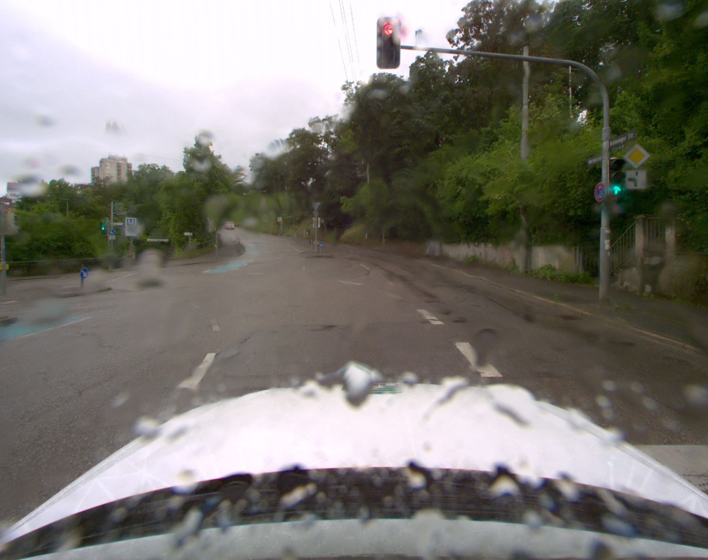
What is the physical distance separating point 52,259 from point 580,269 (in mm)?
29579

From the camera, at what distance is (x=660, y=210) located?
9.87m

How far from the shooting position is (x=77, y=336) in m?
7.05

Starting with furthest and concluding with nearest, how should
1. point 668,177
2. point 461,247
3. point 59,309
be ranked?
point 461,247
point 59,309
point 668,177

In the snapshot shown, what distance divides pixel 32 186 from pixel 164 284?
7322 centimetres

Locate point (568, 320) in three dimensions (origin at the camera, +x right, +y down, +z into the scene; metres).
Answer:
(4.34, 0.80, 7.37)

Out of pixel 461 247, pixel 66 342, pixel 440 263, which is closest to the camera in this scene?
pixel 66 342

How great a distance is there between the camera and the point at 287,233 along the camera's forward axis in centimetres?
6560

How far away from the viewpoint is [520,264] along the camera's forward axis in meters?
15.0

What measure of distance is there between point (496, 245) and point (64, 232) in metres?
27.1

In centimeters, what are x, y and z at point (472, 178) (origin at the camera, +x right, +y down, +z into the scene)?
(618, -523, 1851)

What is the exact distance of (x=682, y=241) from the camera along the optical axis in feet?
26.5

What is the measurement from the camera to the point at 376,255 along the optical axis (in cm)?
3023

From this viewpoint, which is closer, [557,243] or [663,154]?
[663,154]

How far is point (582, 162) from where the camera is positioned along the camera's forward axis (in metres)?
10.0

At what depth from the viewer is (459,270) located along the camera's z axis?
54.5ft

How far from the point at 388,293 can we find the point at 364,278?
430cm

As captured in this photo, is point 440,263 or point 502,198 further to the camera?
point 440,263

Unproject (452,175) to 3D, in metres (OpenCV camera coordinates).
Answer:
(5.64, -5.92, 20.37)

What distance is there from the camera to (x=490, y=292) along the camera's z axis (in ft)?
36.0

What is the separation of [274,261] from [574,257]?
744 inches

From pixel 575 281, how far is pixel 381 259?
14266 millimetres

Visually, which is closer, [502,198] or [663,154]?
[663,154]
